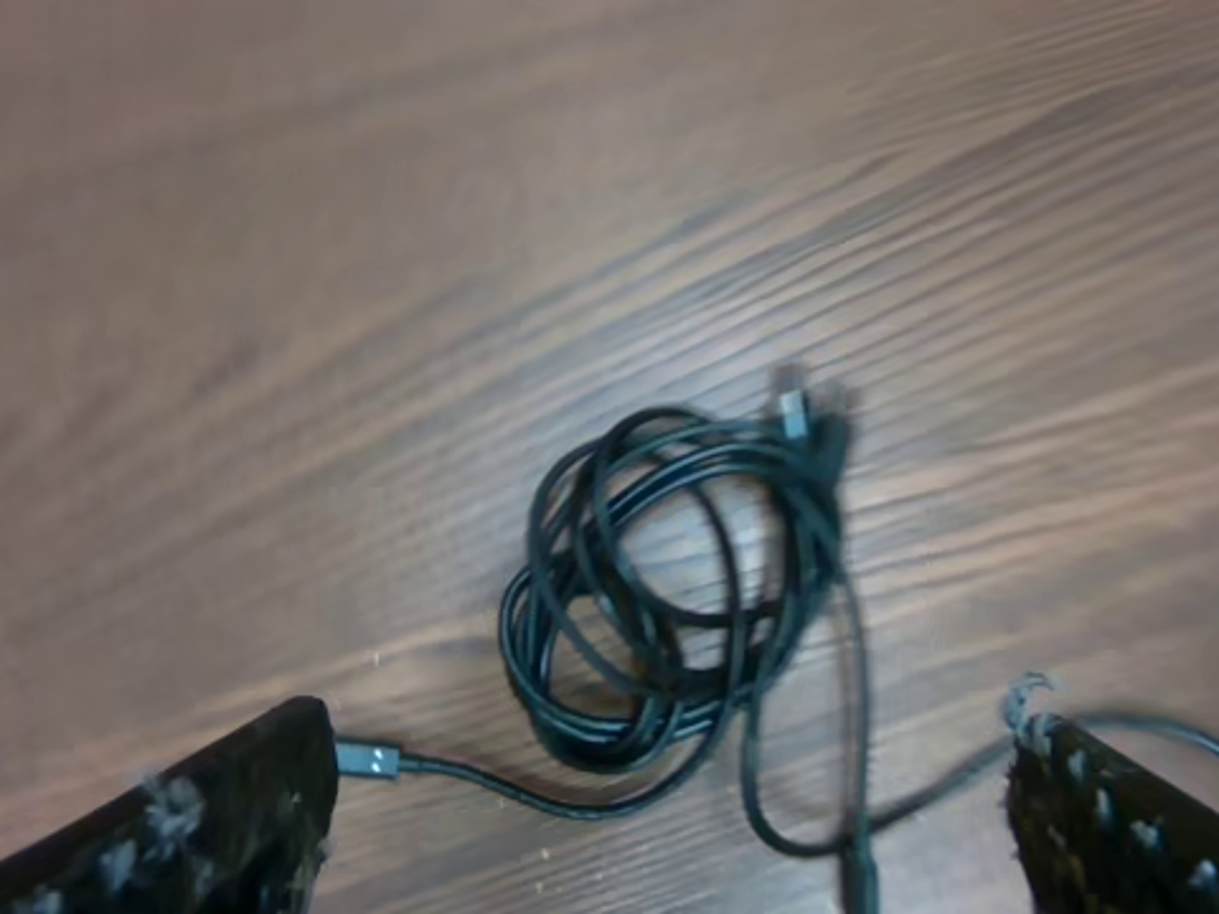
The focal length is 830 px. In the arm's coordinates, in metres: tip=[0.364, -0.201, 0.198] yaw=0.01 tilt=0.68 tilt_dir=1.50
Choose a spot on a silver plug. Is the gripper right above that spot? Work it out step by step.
Silver plug: pixel (372, 760)
Going straight down, the gripper lands at: (647, 679)
Offset right in the picture ≈ -0.090 m
Offset up in the picture ≈ -0.027 m
Picture right, in the arm's axes = (cos(yaw), sin(yaw)) = (cos(0.01), sin(0.01)) = (1.000, 0.010)
Picture up, in the arm's axes = (-sin(yaw), cos(yaw)) = (-0.010, 1.000)
Move = offset right × picture right + offset up × picture up = -0.090 × (1.000, 0.010) + (-0.027) × (-0.010, 1.000) = (-0.090, -0.028) m
Goal = tip + move = (0.364, -0.201) + (-0.090, -0.028) = (0.274, -0.229) m
Distance to move = √((-0.090)² + (-0.028)²) = 0.094 m
Lined up (within 0.02 m)? 0.094 ≥ 0.02, so no
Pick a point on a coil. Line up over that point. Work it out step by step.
Coil: pixel (661, 610)
Going straight down, the gripper lands at: (647, 679)
Offset right in the picture ≈ 0.004 m
Offset up in the picture ≈ 0.022 m
Picture right, in the arm's axes = (cos(yaw), sin(yaw)) = (cos(0.01), sin(0.01)) = (1.000, 0.010)
Picture up, in the arm's axes = (-sin(yaw), cos(yaw)) = (-0.010, 1.000)
Move = offset right × picture right + offset up × picture up = 0.004 × (1.000, 0.010) + 0.022 × (-0.010, 1.000) = (0.004, 0.022) m
Goal = tip + move = (0.364, -0.201) + (0.004, 0.022) = (0.368, -0.179) m
Distance to move = √(0.004² + 0.022²) = 0.022 m
Lined up already (within 0.02 m)? 0.022 ≥ 0.02, so no
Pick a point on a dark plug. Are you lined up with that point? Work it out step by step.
Dark plug: pixel (826, 437)
Going straight down, the gripper lands at: (647, 679)
Offset right in the picture ≈ 0.063 m
Offset up in the picture ≈ 0.083 m
Picture right, in the arm's axes = (cos(yaw), sin(yaw)) = (cos(0.01), sin(0.01)) = (1.000, 0.010)
Picture up, in the arm's axes = (-sin(yaw), cos(yaw)) = (-0.010, 1.000)
Move = offset right × picture right + offset up × picture up = 0.063 × (1.000, 0.010) + 0.083 × (-0.010, 1.000) = (0.062, 0.084) m
Goal = tip + move = (0.364, -0.201) + (0.062, 0.084) = (0.426, -0.117) m
Distance to move = √(0.062² + 0.084²) = 0.104 m
Lined up (within 0.02 m)? 0.104 ≥ 0.02, so no
